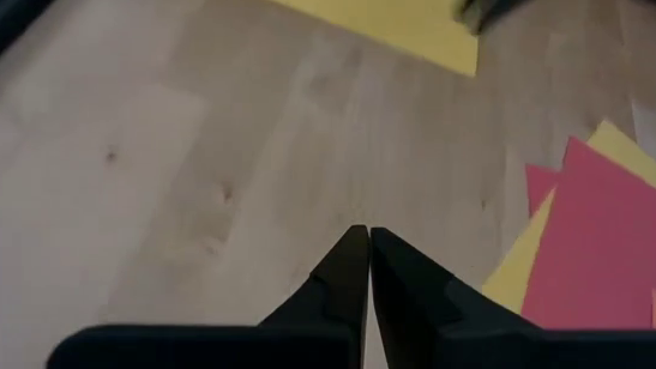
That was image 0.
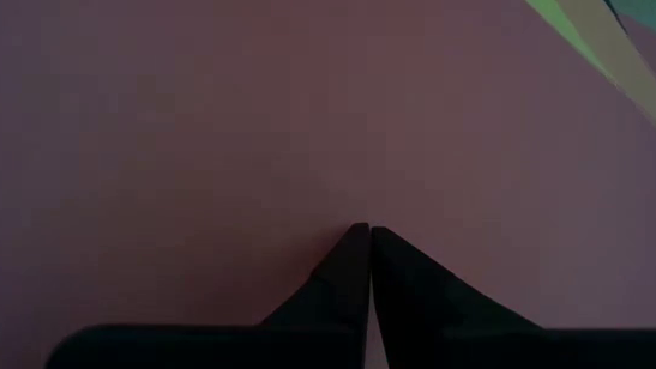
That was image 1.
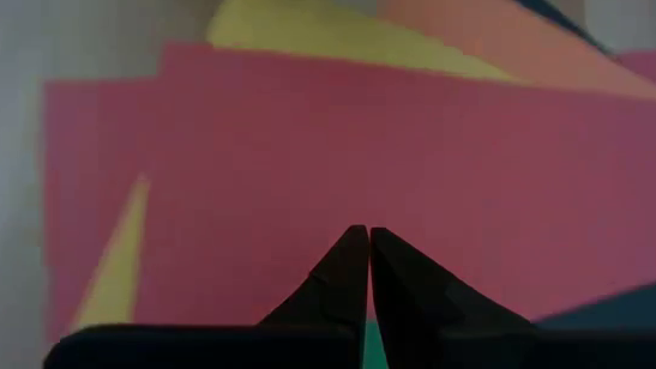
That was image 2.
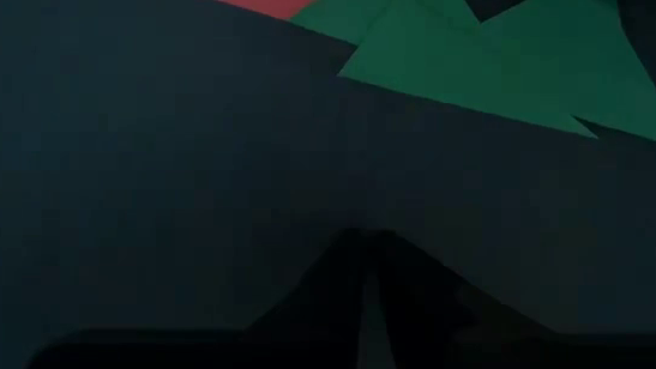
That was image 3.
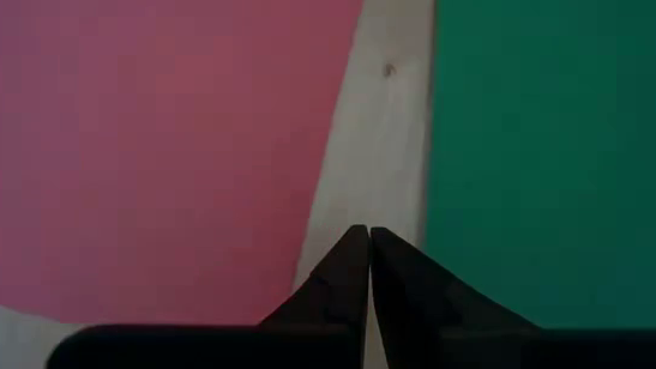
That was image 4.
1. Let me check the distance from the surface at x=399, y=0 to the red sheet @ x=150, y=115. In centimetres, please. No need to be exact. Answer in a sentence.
A string stretched from the surface at x=399, y=0 to the red sheet @ x=150, y=115 would measure 10 cm.
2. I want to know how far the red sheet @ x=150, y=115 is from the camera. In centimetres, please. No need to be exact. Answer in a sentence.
From where the picture was taken, the red sheet @ x=150, y=115 is about 13 cm away.
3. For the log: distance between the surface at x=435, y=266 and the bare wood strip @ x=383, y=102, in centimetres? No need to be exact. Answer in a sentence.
Between the surface at x=435, y=266 and the bare wood strip @ x=383, y=102, the distance is 7 cm.
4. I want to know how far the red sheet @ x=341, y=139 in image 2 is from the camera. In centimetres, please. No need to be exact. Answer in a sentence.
The estimated depth of the red sheet @ x=341, y=139 in image 2 from the camera is 15 cm.
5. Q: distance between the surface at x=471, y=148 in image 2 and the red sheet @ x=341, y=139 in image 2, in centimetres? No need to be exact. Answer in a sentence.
As the crow flies, the surface at x=471, y=148 in image 2 to the red sheet @ x=341, y=139 in image 2 is 6 cm.
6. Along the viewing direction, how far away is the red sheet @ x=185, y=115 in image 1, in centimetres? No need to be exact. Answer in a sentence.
From where the picture was taken, the red sheet @ x=185, y=115 in image 1 is about 10 cm away.
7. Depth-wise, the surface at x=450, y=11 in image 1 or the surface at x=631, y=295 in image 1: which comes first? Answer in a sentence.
Of the surface at x=450, y=11 in image 1 and the surface at x=631, y=295 in image 1, the one in front from the camera's view is the surface at x=450, y=11 in image 1.
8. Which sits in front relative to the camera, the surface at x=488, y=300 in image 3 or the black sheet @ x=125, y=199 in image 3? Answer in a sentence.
The surface at x=488, y=300 in image 3 and the black sheet @ x=125, y=199 in image 3 differ in depth, and the closer of them is the surface at x=488, y=300 in image 3.
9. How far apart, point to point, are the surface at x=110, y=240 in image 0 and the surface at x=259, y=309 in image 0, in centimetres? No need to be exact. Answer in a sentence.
Measured point to point, the surface at x=110, y=240 in image 0 and the surface at x=259, y=309 in image 0 are 9 cm apart.
